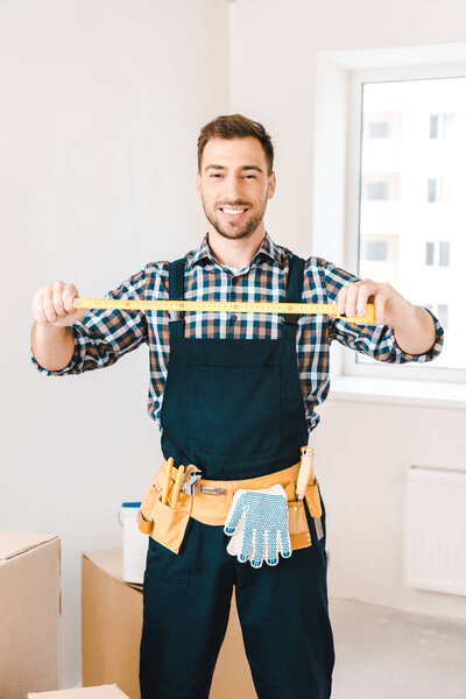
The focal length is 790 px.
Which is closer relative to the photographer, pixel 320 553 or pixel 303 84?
pixel 320 553

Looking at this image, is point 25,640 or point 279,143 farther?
point 279,143

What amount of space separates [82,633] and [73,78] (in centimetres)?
175

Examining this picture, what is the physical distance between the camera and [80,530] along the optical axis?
8.68 feet

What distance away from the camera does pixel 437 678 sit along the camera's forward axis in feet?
9.16

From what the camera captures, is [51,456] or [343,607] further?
[343,607]

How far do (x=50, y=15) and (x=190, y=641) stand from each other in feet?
6.01

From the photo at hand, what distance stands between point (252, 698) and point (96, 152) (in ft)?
5.81

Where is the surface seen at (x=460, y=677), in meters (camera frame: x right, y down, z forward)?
(0.81, 1.16, 2.80)

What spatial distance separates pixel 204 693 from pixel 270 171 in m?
1.26

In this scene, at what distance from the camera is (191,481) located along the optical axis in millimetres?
1785

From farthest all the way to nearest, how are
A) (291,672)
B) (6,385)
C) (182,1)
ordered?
(182,1) > (6,385) > (291,672)

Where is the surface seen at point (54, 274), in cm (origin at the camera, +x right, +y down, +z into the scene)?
(-56, -24, 249)

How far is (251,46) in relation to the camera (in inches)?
130

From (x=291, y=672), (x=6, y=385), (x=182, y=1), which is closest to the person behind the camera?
(x=291, y=672)

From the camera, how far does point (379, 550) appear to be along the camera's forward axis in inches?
134

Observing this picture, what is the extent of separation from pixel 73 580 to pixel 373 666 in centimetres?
114

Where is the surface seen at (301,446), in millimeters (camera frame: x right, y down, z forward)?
(161, 230, 1871)

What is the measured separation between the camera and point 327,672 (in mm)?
1894

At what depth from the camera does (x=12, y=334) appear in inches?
93.9

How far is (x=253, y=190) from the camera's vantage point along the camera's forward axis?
1.86m

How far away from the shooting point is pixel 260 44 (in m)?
3.28

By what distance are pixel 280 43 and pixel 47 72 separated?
1225 mm
